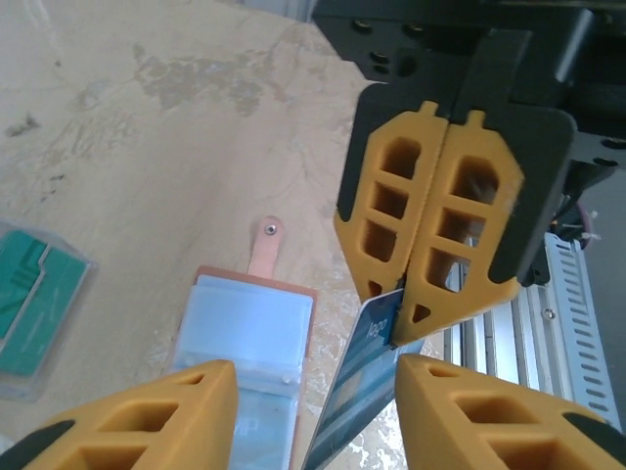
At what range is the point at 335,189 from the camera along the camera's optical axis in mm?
401

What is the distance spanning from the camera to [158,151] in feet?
1.264

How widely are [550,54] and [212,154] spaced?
0.354 meters

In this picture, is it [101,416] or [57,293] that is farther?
[57,293]

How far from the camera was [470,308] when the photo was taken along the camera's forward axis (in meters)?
0.094

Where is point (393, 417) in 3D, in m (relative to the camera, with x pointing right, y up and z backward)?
(0.066, -0.143, -0.294)

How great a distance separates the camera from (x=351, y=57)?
12.4cm

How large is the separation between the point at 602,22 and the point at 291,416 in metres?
0.273

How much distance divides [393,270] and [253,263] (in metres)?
0.244

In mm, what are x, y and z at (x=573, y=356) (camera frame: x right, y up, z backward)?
(245, -115, -349)

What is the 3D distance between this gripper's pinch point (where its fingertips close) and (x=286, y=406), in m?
0.207

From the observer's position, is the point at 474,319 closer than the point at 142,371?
No

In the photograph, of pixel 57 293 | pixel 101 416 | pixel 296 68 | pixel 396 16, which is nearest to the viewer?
pixel 101 416

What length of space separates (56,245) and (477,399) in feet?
1.001

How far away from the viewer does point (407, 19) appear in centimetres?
9.7

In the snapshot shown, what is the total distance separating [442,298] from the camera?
9.8 cm

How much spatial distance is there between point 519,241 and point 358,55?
7.6 centimetres

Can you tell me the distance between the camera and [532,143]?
0.268 ft

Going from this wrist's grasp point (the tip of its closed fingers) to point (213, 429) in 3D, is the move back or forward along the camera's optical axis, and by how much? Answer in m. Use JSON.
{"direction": "back", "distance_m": 0.023}

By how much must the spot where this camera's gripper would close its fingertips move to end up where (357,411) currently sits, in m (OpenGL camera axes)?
(0.013, -0.017, -0.014)

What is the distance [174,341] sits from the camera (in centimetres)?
29.3

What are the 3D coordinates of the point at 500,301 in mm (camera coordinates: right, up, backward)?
(46, -16, -91)

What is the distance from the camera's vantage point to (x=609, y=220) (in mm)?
453

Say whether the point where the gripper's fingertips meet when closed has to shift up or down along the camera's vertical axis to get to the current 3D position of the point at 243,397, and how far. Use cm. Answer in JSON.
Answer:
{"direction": "down", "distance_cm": 8.5}

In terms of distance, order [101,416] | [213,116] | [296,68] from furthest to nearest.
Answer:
[296,68]
[213,116]
[101,416]

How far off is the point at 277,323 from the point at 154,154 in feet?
0.701

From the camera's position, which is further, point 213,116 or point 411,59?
point 213,116
